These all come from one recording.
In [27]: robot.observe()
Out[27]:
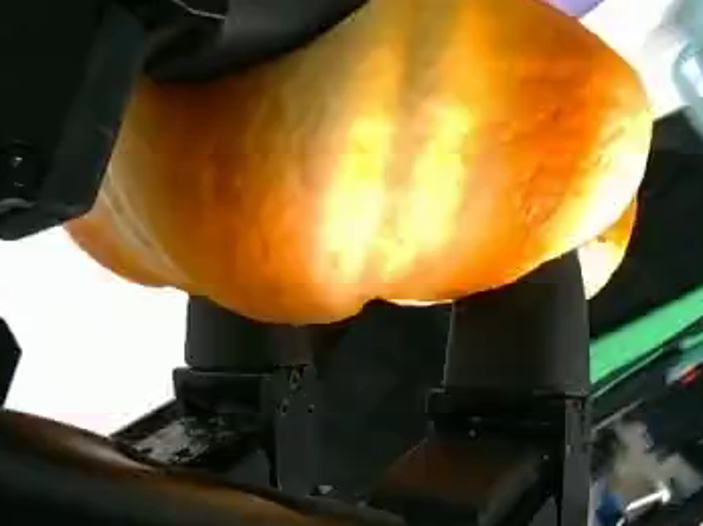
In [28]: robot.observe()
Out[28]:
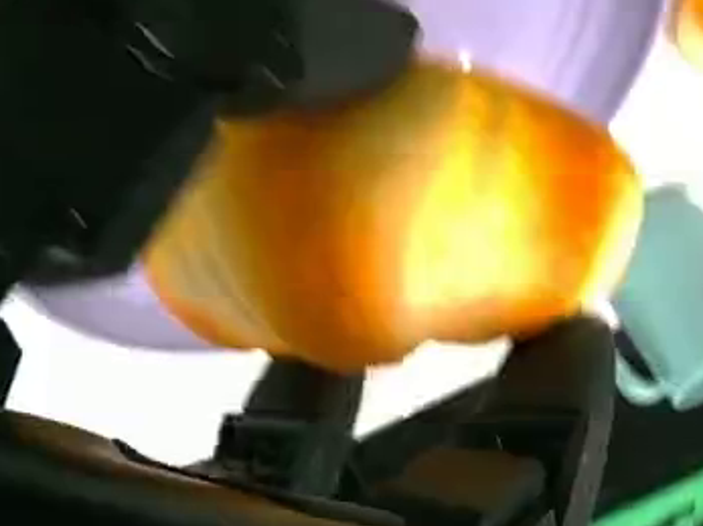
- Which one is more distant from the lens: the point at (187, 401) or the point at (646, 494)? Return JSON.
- {"result": "point at (646, 494)"}
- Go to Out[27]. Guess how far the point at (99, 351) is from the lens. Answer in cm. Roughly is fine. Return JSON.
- {"result_cm": 41}
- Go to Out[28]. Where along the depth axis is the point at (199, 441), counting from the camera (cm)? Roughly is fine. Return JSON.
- {"result_cm": 39}
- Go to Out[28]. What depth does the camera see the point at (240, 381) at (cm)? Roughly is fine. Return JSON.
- {"result_cm": 36}
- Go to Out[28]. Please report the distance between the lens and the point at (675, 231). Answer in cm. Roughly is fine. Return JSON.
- {"result_cm": 40}
